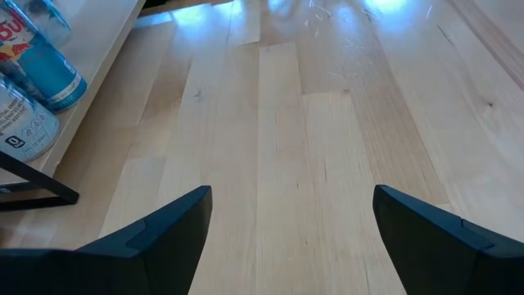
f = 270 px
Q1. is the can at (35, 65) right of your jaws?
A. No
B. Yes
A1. A

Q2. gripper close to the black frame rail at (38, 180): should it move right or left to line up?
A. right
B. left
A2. B

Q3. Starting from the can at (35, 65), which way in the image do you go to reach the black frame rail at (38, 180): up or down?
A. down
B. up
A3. A

